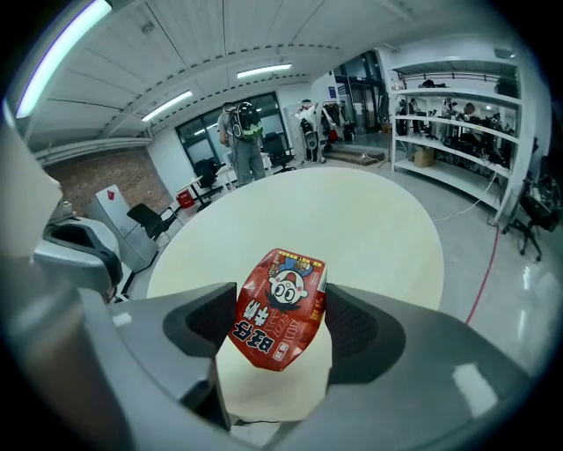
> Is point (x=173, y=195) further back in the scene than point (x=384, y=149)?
yep
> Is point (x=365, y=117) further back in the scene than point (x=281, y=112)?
yep
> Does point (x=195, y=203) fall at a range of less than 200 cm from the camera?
nope
